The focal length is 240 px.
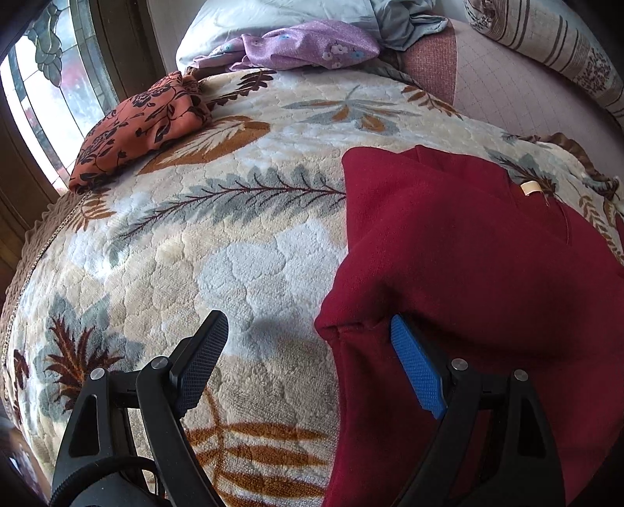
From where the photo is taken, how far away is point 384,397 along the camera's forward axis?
98 millimetres

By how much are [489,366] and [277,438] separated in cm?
11.9

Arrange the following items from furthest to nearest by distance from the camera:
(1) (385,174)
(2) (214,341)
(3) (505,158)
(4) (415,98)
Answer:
(4) (415,98) → (3) (505,158) → (1) (385,174) → (2) (214,341)

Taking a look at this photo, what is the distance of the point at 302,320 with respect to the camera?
132 millimetres

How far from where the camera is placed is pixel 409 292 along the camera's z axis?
10.2 cm

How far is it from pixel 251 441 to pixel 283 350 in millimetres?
54

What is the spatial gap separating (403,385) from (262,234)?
0.427ft

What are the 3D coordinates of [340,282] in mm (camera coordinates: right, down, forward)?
(16, 14, 119)

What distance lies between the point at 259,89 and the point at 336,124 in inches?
7.39

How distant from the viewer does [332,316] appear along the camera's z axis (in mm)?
117

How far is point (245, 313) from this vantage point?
5.25 inches

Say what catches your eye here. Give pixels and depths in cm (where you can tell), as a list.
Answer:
- plush cream blanket (249,249): 16.0 cm
- pale blue pillow (249,27)

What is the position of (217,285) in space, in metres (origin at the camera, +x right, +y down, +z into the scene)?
(-0.059, 0.019, 0.146)

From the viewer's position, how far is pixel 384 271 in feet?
0.342

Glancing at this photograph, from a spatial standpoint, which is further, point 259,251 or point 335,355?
point 259,251

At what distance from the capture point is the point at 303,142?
0.224 meters

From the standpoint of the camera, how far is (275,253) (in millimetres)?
157

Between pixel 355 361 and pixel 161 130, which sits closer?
pixel 355 361
